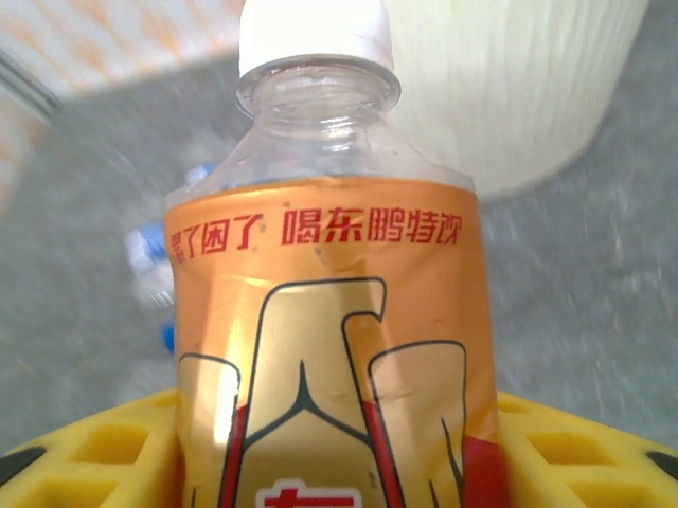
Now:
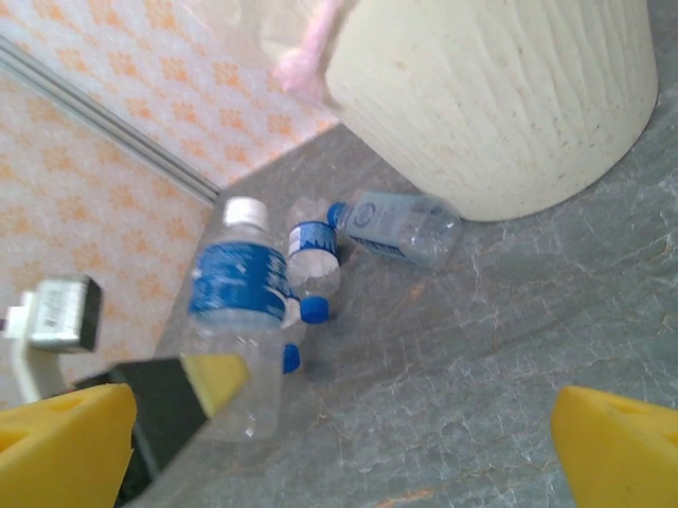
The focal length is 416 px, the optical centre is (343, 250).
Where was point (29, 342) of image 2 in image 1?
moved
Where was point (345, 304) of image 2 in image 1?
hidden
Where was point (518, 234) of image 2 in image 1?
hidden
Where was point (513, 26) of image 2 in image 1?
out of view
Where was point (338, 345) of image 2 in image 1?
hidden
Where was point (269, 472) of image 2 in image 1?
hidden
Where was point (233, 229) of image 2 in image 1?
moved
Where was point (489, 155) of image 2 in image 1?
[484, 126]
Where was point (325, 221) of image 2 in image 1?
hidden
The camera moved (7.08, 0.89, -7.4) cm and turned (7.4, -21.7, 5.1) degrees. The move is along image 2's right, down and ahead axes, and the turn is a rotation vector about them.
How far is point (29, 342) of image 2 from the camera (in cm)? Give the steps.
Match in image 1: it moved, so can't triangulate
Depth: about 22.3 cm
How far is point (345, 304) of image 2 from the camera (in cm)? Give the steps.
Match in image 1: hidden, so can't triangulate
Depth: about 45.0 cm
